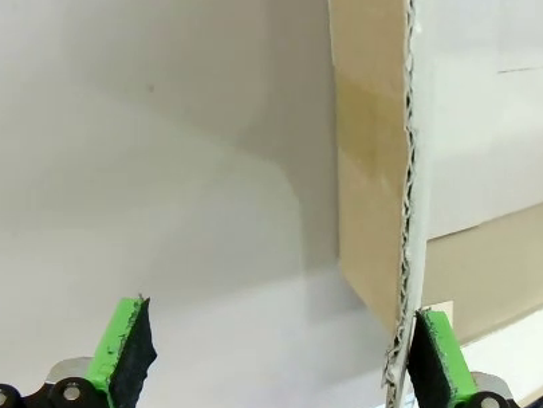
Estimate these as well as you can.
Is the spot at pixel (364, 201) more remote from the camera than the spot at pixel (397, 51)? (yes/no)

Yes.

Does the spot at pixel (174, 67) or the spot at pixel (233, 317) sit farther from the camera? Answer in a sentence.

Of the spot at pixel (174, 67) and the spot at pixel (233, 317), the camera is farther from the spot at pixel (233, 317).

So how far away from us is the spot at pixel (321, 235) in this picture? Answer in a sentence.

The spot at pixel (321, 235) has a depth from the camera of 32.9 centimeters.

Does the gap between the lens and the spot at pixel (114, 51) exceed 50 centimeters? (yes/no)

No.

